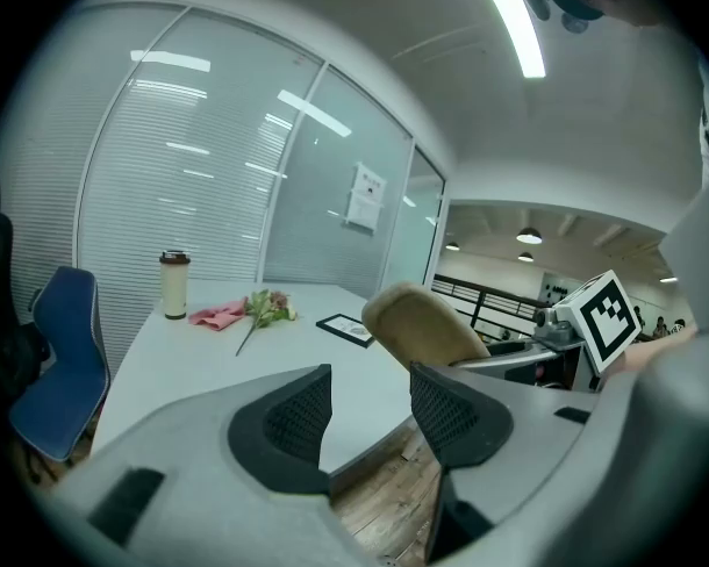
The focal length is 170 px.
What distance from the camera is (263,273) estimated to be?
0.99 metres

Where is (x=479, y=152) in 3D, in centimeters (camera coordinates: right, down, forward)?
(185.1, -197.6, 187.9)

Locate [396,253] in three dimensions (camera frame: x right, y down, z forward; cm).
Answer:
(44.3, -31.1, 178.1)

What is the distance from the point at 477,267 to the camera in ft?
10.98

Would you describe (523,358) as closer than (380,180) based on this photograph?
Yes

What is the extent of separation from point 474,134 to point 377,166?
2287 mm

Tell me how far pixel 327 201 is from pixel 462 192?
2.12 metres

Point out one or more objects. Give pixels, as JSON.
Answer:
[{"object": "case", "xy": [422, 324]}]

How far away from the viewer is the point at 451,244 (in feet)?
12.18

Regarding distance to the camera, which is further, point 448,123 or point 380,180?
point 448,123

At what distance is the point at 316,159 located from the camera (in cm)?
99.1

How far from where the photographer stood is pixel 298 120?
2.687 ft

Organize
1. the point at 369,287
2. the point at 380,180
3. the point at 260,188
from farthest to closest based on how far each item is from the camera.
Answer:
the point at 369,287 → the point at 380,180 → the point at 260,188

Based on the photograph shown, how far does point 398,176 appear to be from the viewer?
1.46m

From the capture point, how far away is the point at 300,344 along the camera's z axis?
0.46 meters

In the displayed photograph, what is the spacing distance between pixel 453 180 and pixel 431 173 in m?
0.58

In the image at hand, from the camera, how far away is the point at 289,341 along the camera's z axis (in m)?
0.47

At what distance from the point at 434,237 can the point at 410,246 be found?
0.57m
